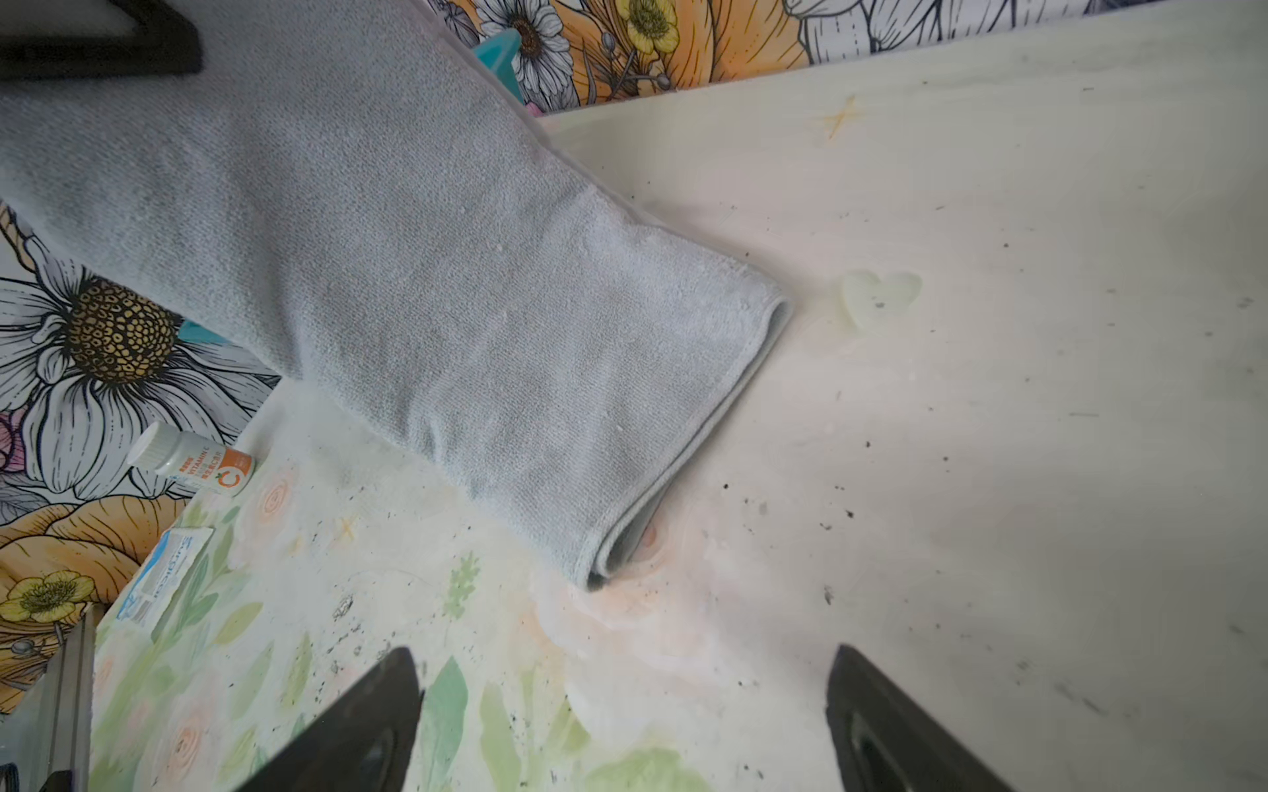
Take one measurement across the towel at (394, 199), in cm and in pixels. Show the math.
Actual span: about 17.9 cm
Endpoints: (283, 373), (480, 67)
Span in pixels = sqrt((480 - 283)^2 + (373 - 67)^2) = 364 px
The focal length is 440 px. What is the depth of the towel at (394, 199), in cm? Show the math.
Distance from the camera = focal length * actual span / span in pixels = 440 * 17.9 / 364 = 21.6 cm
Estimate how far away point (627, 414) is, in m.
0.234
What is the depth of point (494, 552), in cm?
25.3
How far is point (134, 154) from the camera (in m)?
0.179
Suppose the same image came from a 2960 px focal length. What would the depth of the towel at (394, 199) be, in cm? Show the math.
Distance from the camera = focal length * actual span / span in pixels = 2960 * 17.9 / 364 = 145.6 cm
